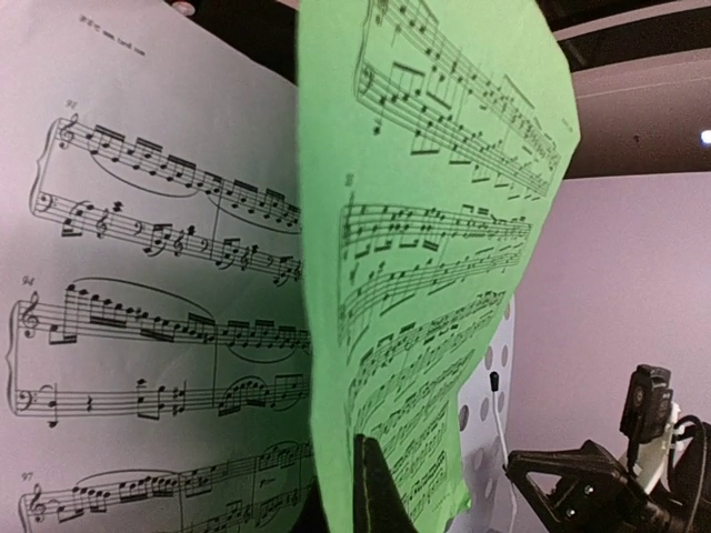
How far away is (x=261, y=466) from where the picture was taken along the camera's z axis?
11.8cm

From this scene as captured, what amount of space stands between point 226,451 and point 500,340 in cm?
25.8

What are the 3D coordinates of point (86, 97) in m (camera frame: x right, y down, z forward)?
(-0.074, -0.046, 0.081)

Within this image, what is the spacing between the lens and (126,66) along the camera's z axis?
0.089m

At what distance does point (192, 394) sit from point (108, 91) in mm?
93

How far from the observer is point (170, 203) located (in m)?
0.103

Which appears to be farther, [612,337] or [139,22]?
[612,337]

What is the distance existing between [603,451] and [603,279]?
54.3cm

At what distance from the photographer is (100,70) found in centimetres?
8.3

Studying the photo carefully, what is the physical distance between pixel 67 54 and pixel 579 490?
351 millimetres

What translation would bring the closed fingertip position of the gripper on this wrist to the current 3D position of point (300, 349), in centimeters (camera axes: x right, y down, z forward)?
(-2.0, -1.9, 4.5)

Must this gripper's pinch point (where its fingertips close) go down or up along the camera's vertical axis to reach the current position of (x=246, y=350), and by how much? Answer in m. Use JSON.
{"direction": "up", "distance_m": 0.022}

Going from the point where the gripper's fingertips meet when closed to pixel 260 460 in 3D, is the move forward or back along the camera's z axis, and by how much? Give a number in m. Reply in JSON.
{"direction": "forward", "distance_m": 0.025}

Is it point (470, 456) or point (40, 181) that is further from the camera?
point (470, 456)

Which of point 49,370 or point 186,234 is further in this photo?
point 186,234

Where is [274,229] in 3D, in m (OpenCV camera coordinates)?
(-0.027, -0.012, 0.132)

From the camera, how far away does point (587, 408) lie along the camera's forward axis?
2.060 ft

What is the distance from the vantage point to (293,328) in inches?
5.39

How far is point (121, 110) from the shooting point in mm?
90

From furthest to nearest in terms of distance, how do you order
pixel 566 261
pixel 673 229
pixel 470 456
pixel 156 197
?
1. pixel 566 261
2. pixel 673 229
3. pixel 470 456
4. pixel 156 197

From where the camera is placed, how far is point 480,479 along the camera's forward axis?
0.266m

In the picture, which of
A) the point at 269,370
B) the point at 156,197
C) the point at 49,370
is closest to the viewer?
the point at 49,370

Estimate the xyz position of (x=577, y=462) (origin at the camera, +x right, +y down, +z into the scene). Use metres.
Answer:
(0.158, 0.141, 0.208)

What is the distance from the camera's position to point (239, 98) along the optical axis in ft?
0.398

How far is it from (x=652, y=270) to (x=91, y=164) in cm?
81.8

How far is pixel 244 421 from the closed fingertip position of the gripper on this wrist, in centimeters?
4.2

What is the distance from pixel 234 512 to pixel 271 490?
0.018 meters
